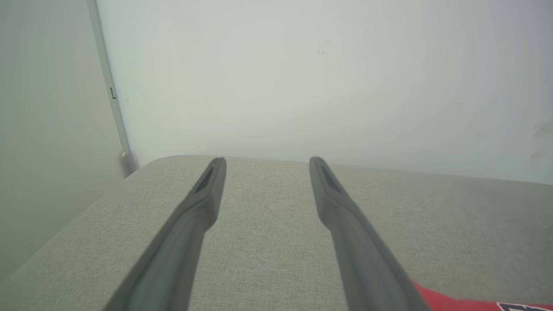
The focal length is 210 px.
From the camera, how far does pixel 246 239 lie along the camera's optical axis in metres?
0.280

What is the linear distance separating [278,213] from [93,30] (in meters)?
0.728

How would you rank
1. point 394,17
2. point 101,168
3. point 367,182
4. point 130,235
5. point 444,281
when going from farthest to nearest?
point 101,168 > point 394,17 > point 367,182 > point 130,235 > point 444,281

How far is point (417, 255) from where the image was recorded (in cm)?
26.4

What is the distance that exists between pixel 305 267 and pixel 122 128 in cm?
77.8

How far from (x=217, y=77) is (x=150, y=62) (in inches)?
8.33

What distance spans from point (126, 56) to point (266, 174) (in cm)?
58.5

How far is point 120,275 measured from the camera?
0.750ft

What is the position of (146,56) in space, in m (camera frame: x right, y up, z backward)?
(-0.388, 0.279, -0.628)

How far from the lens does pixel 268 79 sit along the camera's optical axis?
0.624 metres

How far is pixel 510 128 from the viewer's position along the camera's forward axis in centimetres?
60.8

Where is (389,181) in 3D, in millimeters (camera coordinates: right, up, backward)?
(238, -67, -437)

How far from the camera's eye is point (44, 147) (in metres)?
0.491

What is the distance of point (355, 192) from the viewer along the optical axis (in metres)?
0.390

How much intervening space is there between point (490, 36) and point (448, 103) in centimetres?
19.3

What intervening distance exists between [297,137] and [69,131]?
2.113 ft

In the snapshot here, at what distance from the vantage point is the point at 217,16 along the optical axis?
0.569m

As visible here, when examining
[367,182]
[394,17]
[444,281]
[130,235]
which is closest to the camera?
[444,281]

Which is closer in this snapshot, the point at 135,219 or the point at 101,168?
the point at 135,219

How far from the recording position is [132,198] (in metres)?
0.355

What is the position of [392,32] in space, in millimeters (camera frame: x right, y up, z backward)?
(308, 308, -545)

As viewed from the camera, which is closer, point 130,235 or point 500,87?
point 130,235

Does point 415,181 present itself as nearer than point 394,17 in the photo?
Yes
